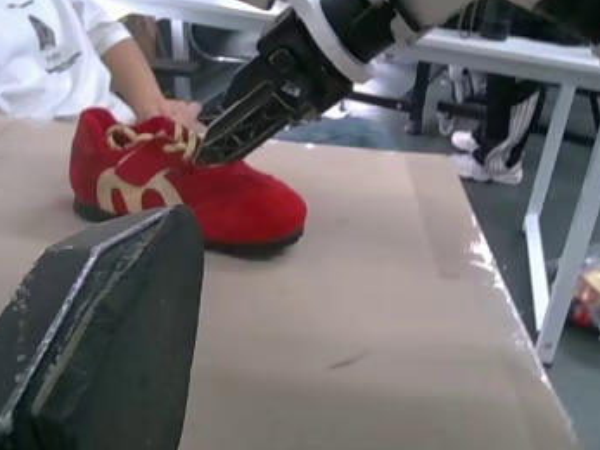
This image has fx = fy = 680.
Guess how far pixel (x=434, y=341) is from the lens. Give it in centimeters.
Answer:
37
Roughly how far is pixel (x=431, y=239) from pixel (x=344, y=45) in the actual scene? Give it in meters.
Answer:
0.16
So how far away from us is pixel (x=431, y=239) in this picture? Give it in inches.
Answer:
18
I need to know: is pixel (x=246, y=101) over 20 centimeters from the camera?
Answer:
Yes.
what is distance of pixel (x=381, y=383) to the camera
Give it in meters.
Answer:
0.34
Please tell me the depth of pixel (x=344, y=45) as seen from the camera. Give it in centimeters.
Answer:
37
